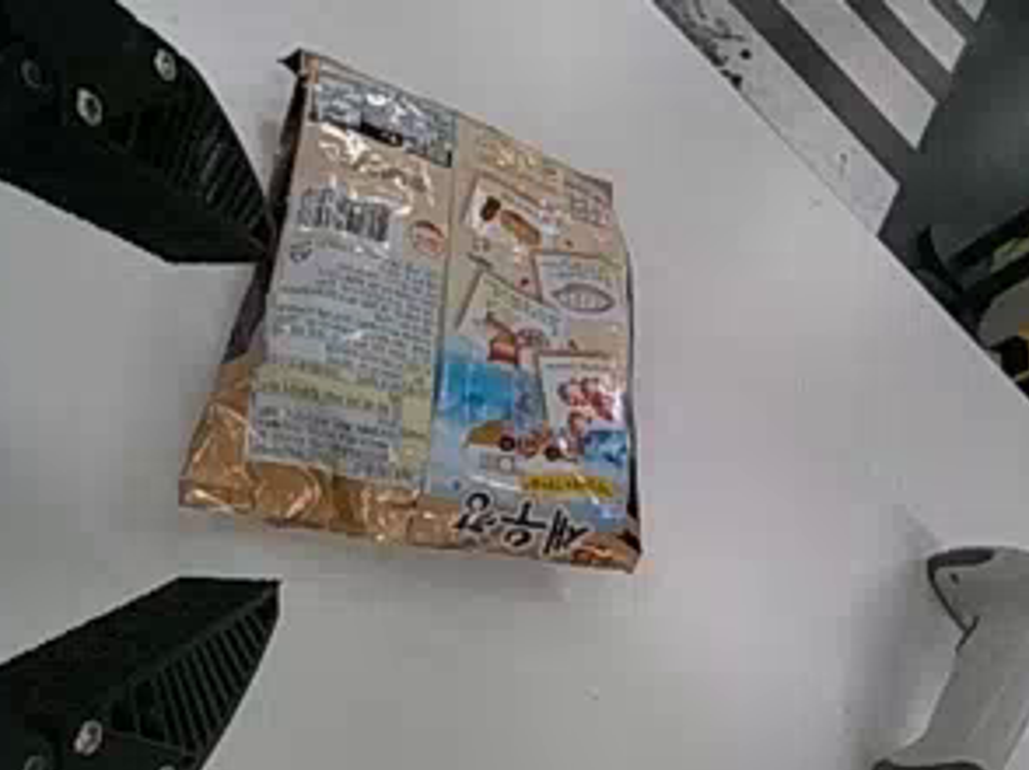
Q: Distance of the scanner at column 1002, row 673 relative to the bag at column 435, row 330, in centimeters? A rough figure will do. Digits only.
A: 31
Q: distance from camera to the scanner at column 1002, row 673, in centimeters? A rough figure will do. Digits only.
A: 35
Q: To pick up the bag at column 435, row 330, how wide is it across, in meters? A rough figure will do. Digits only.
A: 0.15
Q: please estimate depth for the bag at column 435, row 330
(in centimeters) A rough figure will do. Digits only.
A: 29
